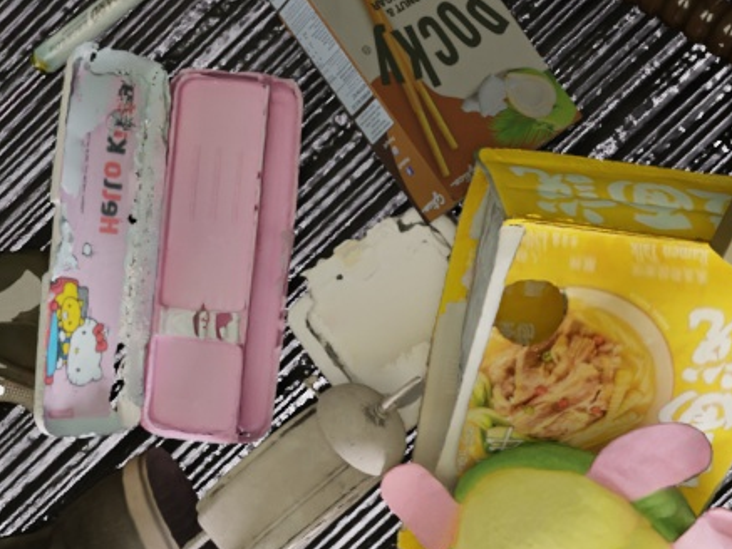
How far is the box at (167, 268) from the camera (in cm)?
81.7
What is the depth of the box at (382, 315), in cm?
81.4
